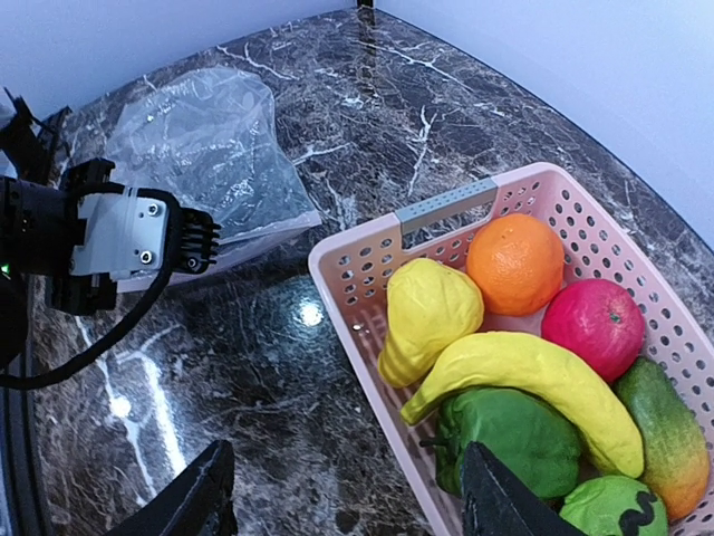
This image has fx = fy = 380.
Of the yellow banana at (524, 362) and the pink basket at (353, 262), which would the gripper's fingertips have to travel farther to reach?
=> the pink basket
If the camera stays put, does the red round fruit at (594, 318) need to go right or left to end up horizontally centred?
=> left
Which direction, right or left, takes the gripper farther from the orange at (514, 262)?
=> left
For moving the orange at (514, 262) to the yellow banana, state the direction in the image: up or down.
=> down
